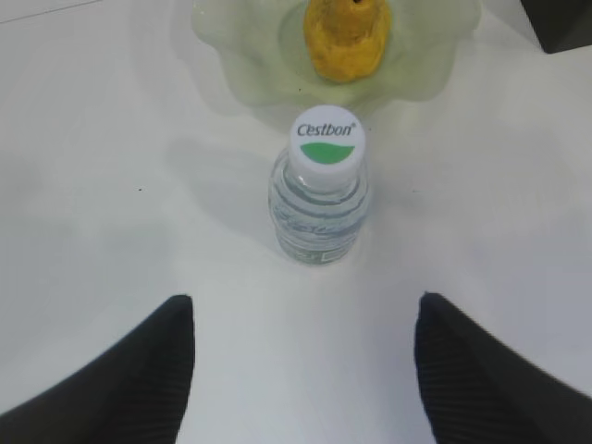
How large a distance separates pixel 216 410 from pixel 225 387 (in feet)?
0.051

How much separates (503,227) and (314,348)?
172 millimetres

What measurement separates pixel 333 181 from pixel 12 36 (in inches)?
14.76

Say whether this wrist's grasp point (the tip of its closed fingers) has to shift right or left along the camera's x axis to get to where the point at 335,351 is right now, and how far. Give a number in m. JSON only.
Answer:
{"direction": "right", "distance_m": 0.026}

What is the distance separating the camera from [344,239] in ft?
0.833

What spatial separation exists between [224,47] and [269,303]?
7.85 inches

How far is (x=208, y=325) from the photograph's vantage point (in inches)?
13.16

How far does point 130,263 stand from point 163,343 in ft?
0.895

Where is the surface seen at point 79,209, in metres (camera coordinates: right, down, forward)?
(-0.171, 0.001, 0.361)

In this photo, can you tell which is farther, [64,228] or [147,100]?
[147,100]

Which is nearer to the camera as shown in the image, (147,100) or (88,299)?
(88,299)

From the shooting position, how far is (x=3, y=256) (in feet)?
1.154

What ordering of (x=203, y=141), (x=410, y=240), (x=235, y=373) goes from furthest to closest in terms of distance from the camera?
1. (x=203, y=141)
2. (x=410, y=240)
3. (x=235, y=373)

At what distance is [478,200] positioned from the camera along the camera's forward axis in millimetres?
358

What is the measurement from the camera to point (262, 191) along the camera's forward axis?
0.363 m

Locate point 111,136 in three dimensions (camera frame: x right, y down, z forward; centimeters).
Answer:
(-15.3, -5.9, 37.8)

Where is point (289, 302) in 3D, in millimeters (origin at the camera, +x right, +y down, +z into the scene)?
(-5, 71, 338)

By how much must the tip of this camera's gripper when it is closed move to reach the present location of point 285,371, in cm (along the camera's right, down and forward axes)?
(-1.0, 8.5, 20.4)

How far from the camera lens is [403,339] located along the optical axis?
329mm

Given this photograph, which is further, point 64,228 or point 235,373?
point 64,228

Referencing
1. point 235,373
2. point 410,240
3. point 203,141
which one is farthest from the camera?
point 203,141

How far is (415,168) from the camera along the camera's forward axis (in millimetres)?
366

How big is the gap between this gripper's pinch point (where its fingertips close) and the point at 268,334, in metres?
0.221

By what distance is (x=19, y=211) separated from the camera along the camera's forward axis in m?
0.362

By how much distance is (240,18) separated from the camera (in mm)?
381

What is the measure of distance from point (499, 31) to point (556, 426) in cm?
40.8

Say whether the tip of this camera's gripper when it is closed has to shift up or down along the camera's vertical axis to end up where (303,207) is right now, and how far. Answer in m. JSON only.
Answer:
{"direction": "up", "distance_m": 0.032}
